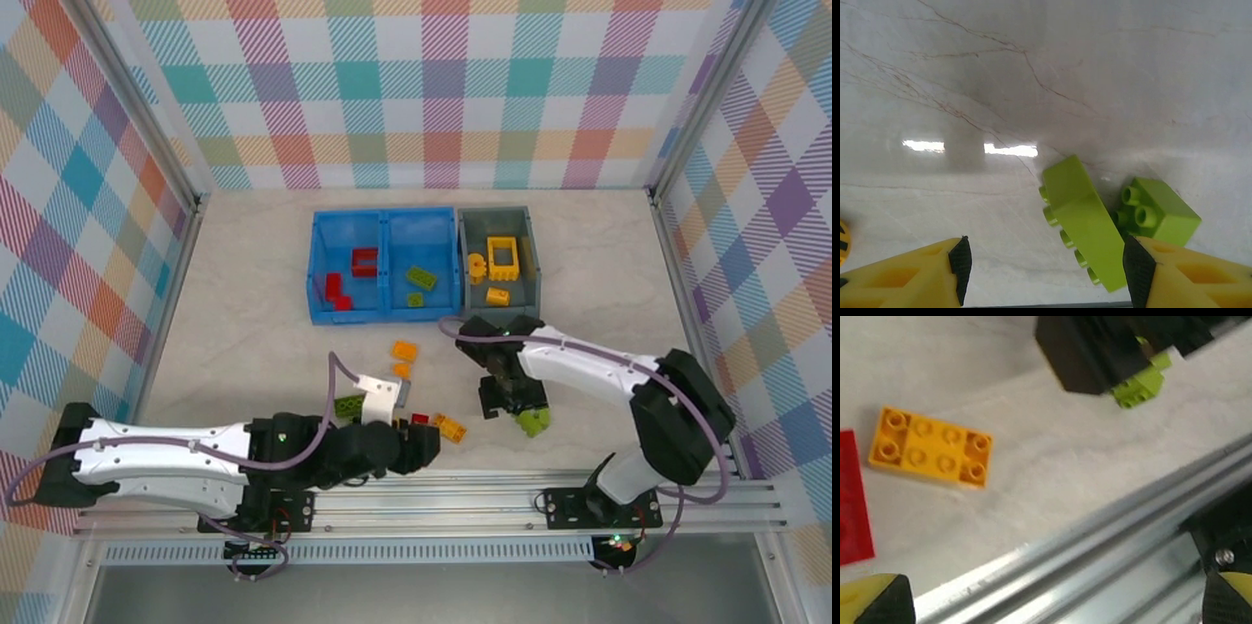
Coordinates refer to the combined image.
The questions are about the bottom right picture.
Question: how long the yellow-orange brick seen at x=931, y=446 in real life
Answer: 63 mm

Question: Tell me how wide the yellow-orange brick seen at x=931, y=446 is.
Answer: 31 mm

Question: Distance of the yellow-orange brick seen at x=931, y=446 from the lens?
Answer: 253 mm

